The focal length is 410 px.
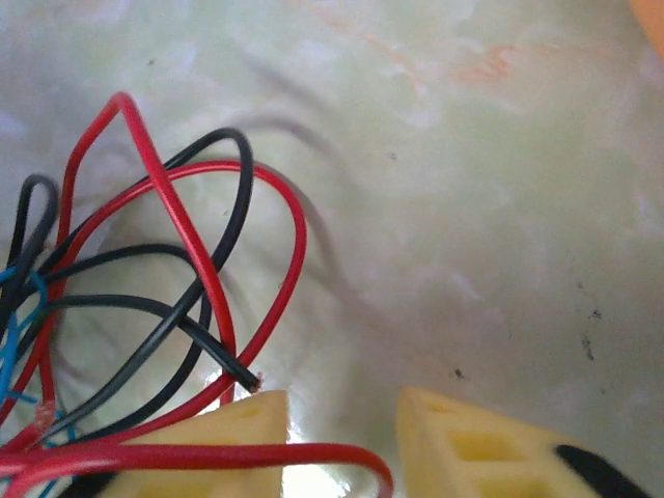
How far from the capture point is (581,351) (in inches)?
3.70

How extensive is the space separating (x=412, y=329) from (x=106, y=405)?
0.333 ft

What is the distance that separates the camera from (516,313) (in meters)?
0.099

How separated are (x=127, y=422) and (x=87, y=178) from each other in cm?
8.3

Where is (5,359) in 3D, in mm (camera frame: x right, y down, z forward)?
(-103, 34, 125)

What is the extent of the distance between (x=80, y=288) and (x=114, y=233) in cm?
2.3

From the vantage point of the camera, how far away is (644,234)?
0.303 feet

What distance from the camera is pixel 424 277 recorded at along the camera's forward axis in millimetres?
105

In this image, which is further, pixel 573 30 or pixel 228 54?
pixel 228 54

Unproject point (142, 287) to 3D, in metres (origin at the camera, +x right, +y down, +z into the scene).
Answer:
(-0.062, 0.012, 0.129)

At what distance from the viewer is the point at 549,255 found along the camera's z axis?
0.098m

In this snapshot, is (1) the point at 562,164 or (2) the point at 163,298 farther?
(2) the point at 163,298

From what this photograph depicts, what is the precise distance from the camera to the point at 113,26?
142mm

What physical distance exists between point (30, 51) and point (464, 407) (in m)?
0.192

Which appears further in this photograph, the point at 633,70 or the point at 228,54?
the point at 228,54

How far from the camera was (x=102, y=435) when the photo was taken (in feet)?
0.364

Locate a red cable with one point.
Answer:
(208, 454)

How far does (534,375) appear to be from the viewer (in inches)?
3.79
